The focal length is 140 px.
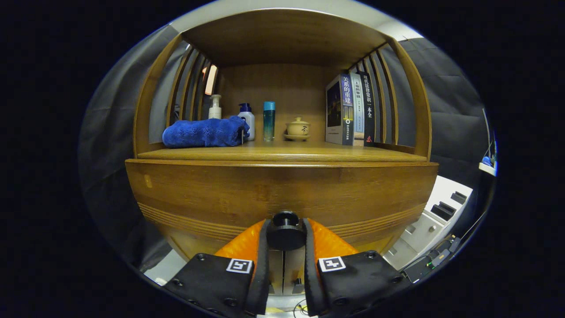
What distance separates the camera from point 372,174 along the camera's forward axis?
0.528 feet

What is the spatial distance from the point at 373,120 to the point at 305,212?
0.363 m

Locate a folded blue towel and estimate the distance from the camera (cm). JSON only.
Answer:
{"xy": [204, 132], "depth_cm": 22.8}

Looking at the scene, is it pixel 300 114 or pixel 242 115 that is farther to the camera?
pixel 300 114

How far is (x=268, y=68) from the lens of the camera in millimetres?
452

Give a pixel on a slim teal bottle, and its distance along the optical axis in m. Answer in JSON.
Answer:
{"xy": [269, 121], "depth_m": 0.438}

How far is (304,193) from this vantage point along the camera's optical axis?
0.526 ft

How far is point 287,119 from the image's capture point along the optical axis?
1.675 ft

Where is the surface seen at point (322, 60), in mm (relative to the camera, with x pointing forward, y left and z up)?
(401, -142, 465)

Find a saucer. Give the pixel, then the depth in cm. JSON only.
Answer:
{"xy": [297, 138], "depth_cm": 45.0}

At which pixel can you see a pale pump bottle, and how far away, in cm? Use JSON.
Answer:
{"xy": [215, 107], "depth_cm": 40.7}

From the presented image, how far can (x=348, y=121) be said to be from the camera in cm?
35.4

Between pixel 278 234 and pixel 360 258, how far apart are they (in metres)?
0.071

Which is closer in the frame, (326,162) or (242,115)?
(326,162)

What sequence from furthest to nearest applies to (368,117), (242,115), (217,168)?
(242,115) > (368,117) > (217,168)

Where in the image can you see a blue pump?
[248,118]

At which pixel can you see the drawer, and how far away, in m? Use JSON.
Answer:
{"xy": [282, 194], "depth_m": 0.159}

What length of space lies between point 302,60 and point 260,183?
567mm

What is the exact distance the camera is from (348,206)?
0.557 feet

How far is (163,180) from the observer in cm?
15.1

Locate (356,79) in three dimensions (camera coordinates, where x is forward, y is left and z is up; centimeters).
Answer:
(31.6, -20.9, 28.9)

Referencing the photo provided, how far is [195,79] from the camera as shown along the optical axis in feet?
0.975

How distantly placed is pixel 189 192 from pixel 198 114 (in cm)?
34.9
